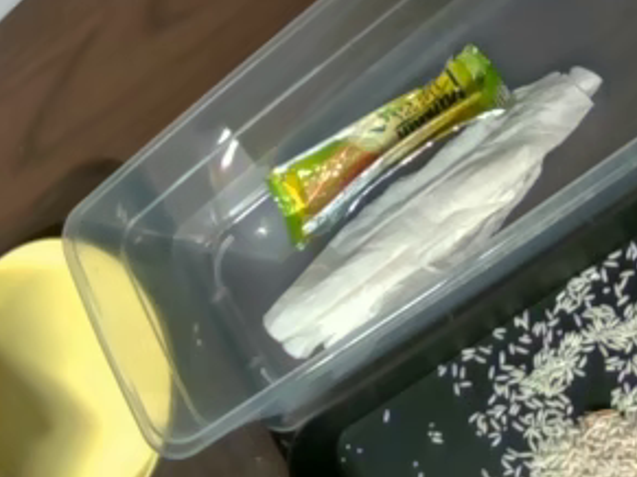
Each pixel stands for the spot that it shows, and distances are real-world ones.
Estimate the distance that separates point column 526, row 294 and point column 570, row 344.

About 32 mm.

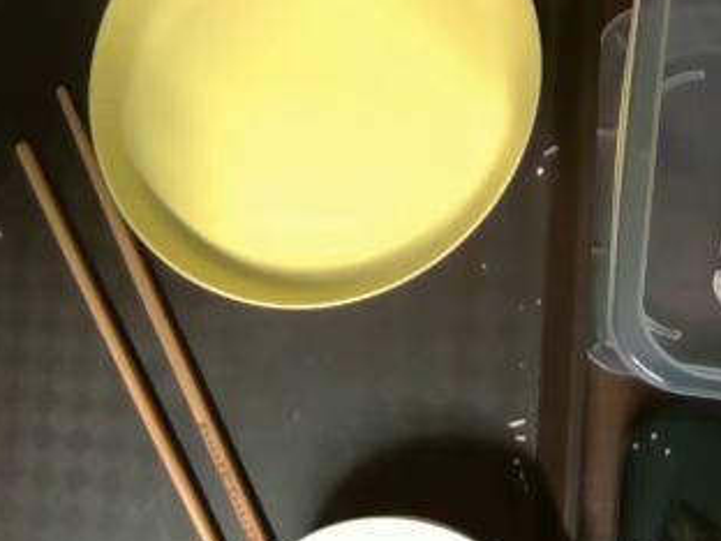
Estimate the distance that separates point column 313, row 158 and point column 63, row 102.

About 122 mm.

